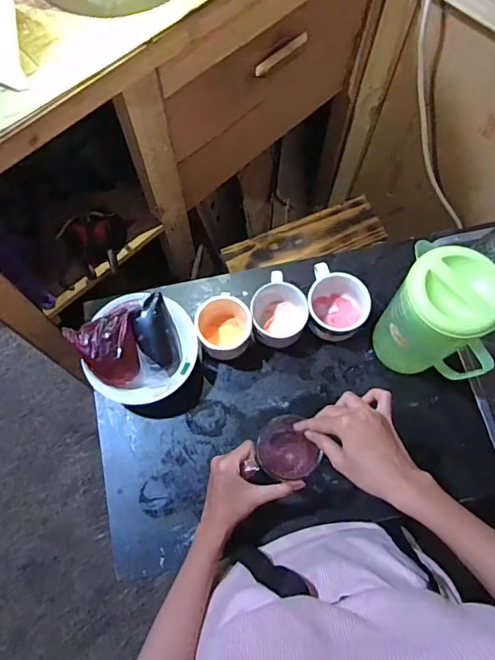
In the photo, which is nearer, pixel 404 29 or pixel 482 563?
pixel 482 563

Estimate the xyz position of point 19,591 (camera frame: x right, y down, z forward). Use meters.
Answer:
(-0.600, 0.688, 1.303)

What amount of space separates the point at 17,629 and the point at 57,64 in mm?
1366

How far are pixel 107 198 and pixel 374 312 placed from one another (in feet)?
1.510

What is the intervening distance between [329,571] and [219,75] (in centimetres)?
62.0

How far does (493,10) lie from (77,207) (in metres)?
0.662

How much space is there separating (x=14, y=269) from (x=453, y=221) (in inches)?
32.95

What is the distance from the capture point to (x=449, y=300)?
0.543 metres

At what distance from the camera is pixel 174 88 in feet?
2.025

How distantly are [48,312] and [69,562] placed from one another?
0.861 metres

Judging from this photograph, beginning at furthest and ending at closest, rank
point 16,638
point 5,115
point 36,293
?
point 16,638
point 36,293
point 5,115

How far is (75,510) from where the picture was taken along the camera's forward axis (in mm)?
1344

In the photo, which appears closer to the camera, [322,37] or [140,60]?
[140,60]

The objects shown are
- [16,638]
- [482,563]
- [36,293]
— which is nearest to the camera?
[482,563]

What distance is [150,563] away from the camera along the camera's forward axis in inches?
25.48

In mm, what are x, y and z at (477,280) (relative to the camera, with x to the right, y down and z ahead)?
(255, -55, 547)

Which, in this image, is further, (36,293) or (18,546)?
(18,546)

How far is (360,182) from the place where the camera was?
1.117 m

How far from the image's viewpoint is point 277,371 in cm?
72.8

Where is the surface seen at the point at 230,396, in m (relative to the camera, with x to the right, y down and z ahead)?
(-0.025, 0.096, 0.712)

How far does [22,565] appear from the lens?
1.310m

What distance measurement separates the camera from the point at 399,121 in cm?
94.6

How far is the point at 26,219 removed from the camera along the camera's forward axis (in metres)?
0.737
